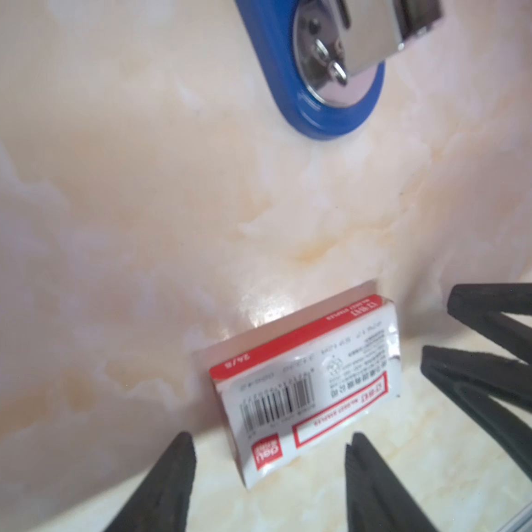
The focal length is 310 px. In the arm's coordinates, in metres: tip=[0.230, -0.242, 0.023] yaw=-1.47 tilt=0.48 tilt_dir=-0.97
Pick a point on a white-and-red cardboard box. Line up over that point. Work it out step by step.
White-and-red cardboard box: at (309, 381)
Where the gripper would land: (257, 436)
Gap right in the image ~ 0.020 m
Gap up in the image ~ 0.014 m
Image right, in the arm's axes = (cos(yaw), sin(yaw)) = (cos(-1.47), sin(-1.47)) = (0.101, -0.995)
Image up, in the arm's axes = (-sin(yaw), cos(yaw)) = (0.995, 0.101)
Move = gap right * image right + gap up * image up = 0.020 * (0.101, -0.995) + 0.014 * (0.995, 0.101) = (0.016, -0.018) m
Goal = tip + move = (0.230, -0.242) + (0.016, -0.018) = (0.246, -0.260) m
Length of the move = sqrt(0.016**2 + (-0.018)**2) = 0.024 m
Lined up to begin with (within 0.02 m)? 0.024 >= 0.02, so no
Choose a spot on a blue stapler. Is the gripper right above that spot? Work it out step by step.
Blue stapler: at (324, 44)
Where the gripper would land: (257, 436)
Gap right in the image ~ 0.019 m
Gap up in the image ~ 0.108 m
Image right, in the arm's axes = (cos(yaw), sin(yaw)) = (cos(-1.47), sin(-1.47)) = (0.101, -0.995)
Image up, in the arm's axes = (-sin(yaw), cos(yaw)) = (0.995, 0.101)
Move = gap right * image right + gap up * image up = 0.019 * (0.101, -0.995) + 0.108 * (0.995, 0.101) = (0.109, -0.008) m
Goal = tip + move = (0.230, -0.242) + (0.109, -0.008) = (0.339, -0.250) m
Length of the move = sqrt(0.109**2 + (-0.008)**2) = 0.109 m
Lined up (within 0.02 m)? 0.109 >= 0.02, so no
